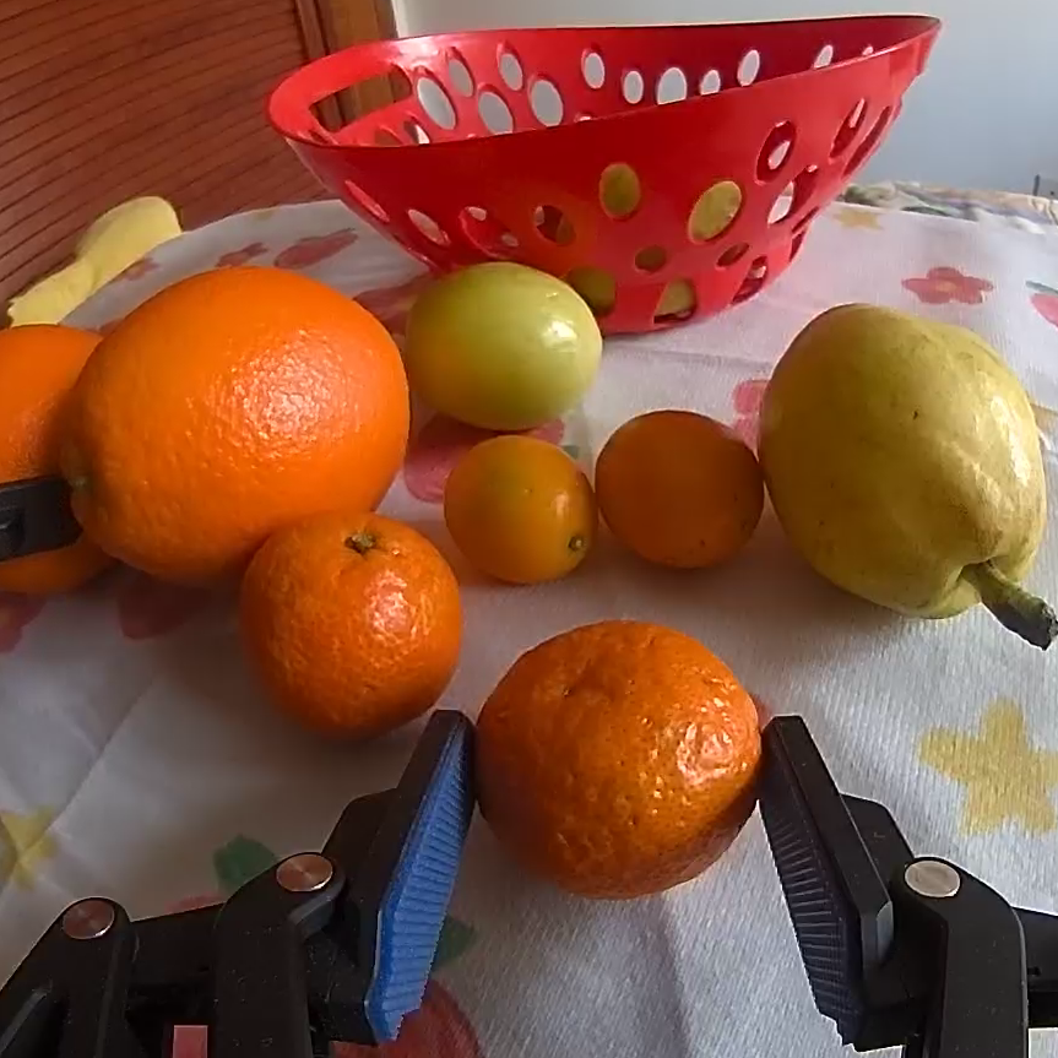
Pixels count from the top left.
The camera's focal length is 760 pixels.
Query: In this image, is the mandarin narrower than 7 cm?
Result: yes
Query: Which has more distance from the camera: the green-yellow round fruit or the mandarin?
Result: the green-yellow round fruit
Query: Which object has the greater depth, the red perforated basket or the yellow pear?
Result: the red perforated basket
